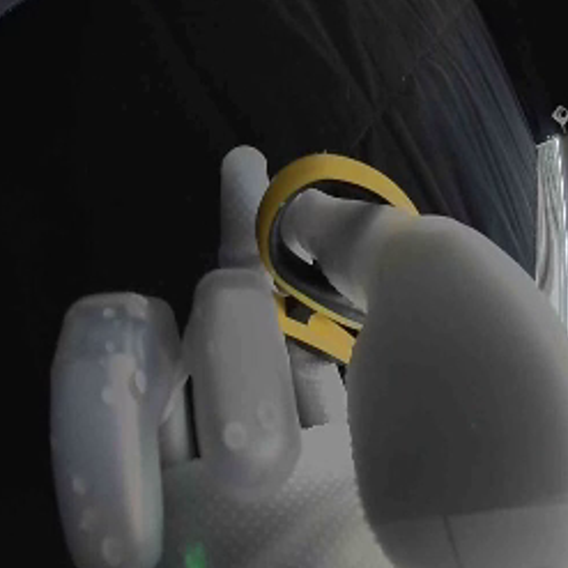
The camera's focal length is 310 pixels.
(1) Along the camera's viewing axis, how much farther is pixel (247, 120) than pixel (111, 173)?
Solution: around 13 cm
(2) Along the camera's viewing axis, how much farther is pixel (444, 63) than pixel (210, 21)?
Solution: around 56 cm
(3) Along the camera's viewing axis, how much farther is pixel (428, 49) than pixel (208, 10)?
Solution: around 50 cm
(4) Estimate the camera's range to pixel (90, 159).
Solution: around 41 cm
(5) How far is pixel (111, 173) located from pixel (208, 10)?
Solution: around 33 cm
